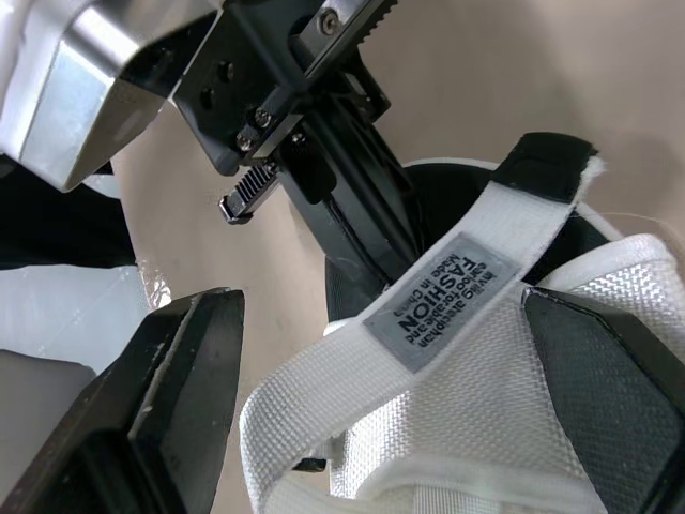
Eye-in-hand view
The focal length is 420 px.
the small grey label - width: 1.5 cm
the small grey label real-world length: 3.4 cm
